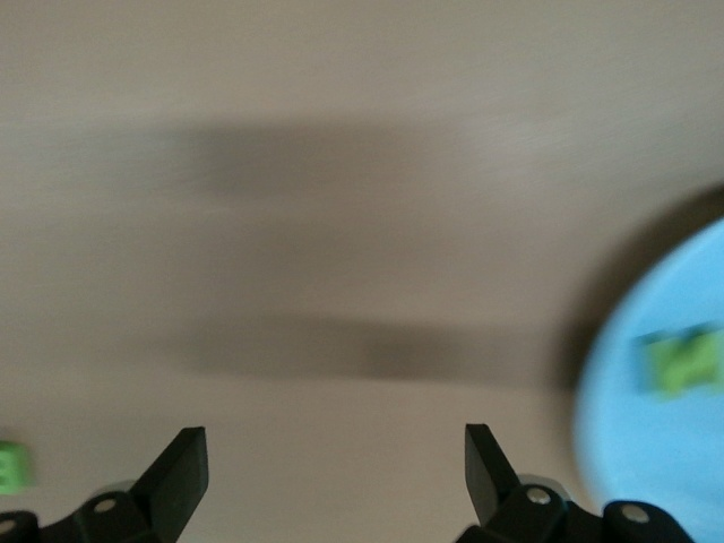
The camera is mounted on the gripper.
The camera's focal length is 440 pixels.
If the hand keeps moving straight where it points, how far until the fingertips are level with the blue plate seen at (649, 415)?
1.5 inches
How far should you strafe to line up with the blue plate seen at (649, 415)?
Right 5.8 inches
